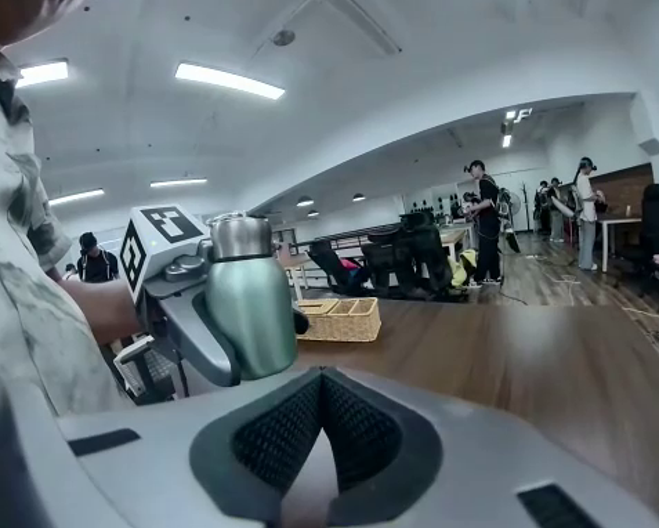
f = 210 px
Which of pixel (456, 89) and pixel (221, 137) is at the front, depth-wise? pixel (456, 89)
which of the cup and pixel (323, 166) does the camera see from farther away pixel (323, 166)
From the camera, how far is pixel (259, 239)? approximately 0.5 feet
